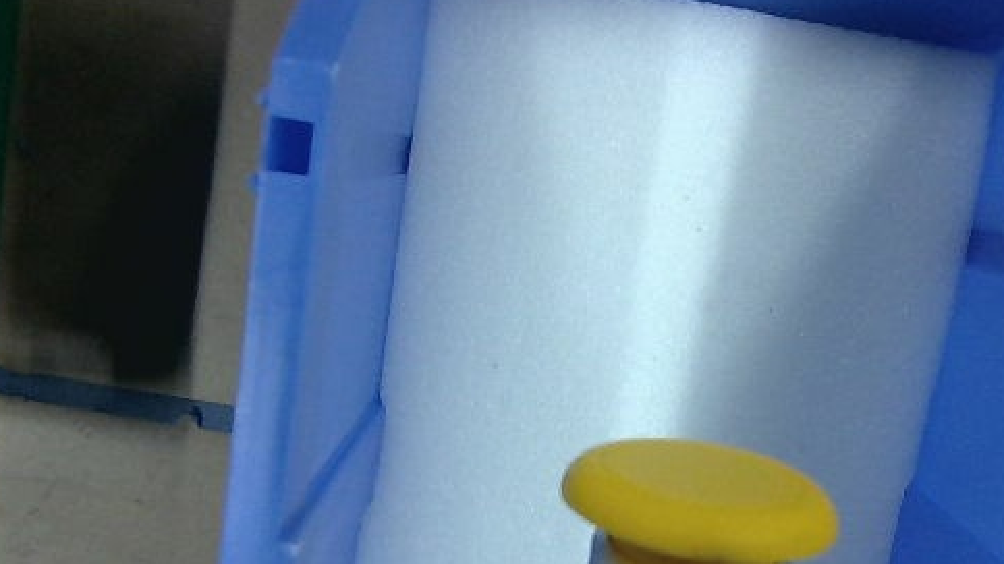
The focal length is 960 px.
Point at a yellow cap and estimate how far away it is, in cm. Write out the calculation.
Location: (720, 513)
Edge pixels: (562, 486), (832, 540)
Size in the image = sqrt((832 - 562)**2 + (540 - 486)**2) = 275 px
Real size ~ 4.3 cm
Depth = focal length * real size / size in the image = 960 * 4.3 / 275 = 15.0 cm
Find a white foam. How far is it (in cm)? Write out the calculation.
Location: (687, 216)
Edge pixels: (387, 362), (918, 440)
Size in the image = sqrt((918 - 387)**2 + (440 - 362)**2) = 537 px
Real size ~ 17.1 cm
Depth = focal length * real size / size in the image = 960 * 17.1 / 537 = 30.6 cm
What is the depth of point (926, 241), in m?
0.299
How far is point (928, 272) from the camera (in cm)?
30.1
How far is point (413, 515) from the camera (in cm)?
30.9
